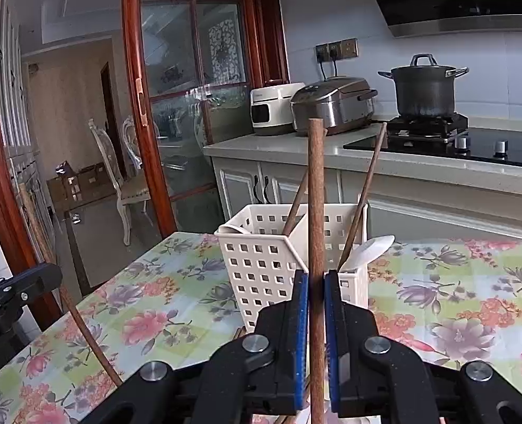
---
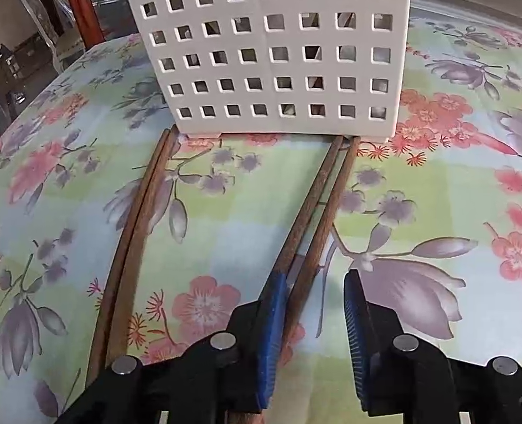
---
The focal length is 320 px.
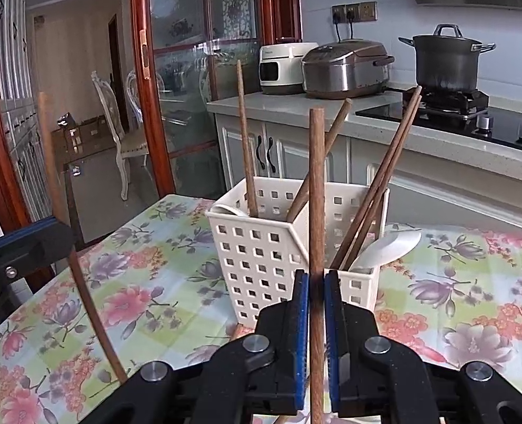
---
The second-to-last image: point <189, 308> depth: 14.2 centimeters.
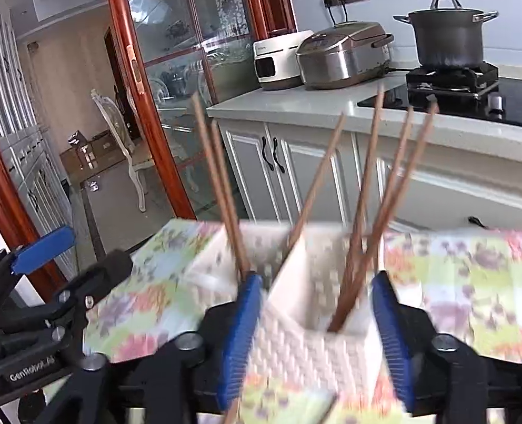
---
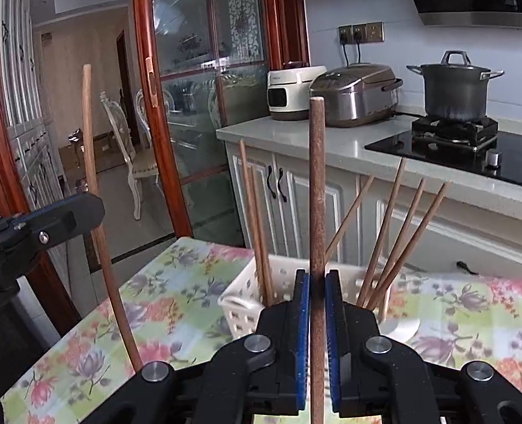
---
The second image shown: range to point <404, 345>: 7.2 centimeters.
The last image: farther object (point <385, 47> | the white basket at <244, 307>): Point <385, 47>.
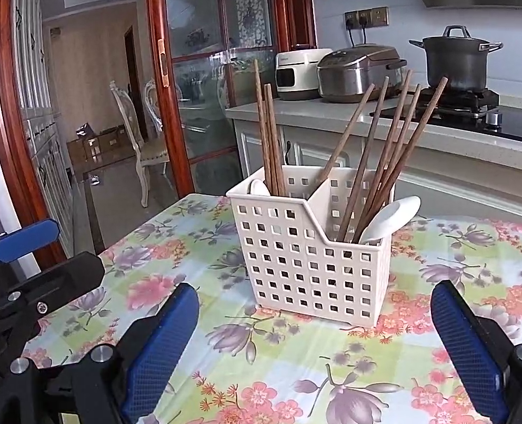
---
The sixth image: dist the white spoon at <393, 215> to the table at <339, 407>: 17.7 centimeters.
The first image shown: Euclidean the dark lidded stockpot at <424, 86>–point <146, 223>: 295.6 centimeters.
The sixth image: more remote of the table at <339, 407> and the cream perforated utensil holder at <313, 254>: The cream perforated utensil holder.
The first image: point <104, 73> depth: 502.1 centimeters.
